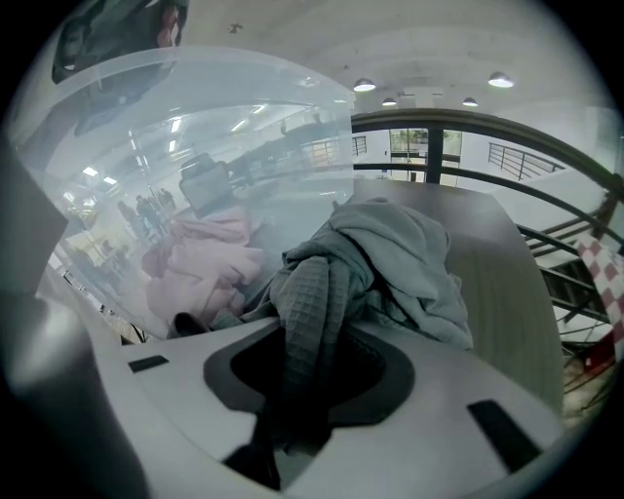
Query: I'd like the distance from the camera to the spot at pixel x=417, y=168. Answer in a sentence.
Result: The spot at pixel x=417, y=168 is at a depth of 50.7 centimetres.
